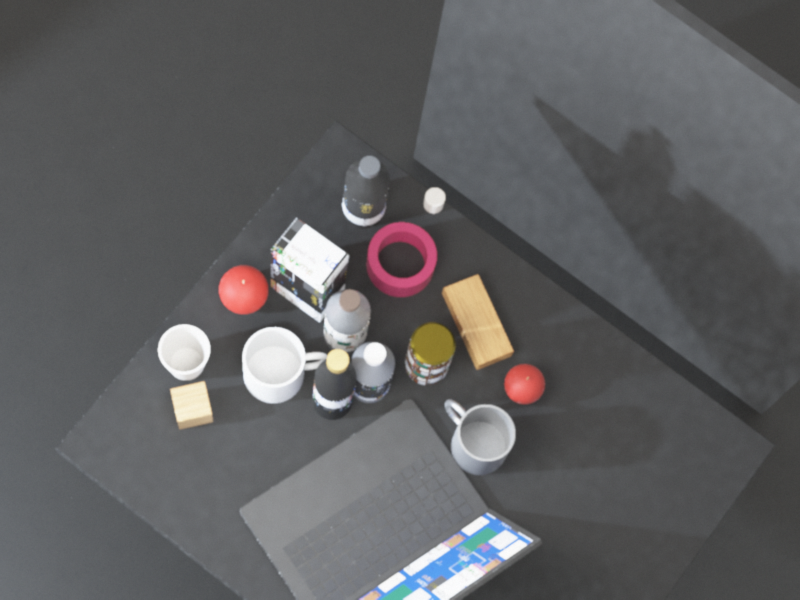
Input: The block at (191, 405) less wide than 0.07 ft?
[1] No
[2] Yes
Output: [1]
